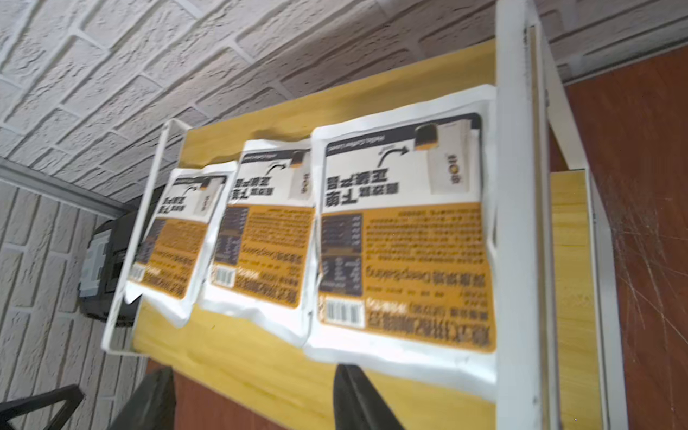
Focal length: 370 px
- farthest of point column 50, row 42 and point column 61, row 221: point column 61, row 221
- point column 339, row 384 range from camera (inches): 4
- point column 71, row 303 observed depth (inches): 29
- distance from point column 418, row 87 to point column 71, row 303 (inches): 35
